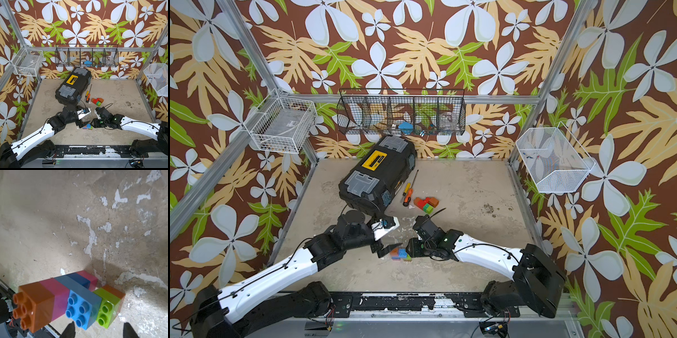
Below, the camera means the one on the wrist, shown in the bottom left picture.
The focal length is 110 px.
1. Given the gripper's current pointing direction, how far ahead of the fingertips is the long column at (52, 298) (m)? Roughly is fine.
0.02 m or so.
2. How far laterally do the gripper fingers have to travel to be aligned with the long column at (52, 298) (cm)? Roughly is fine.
From here, 5 cm left.
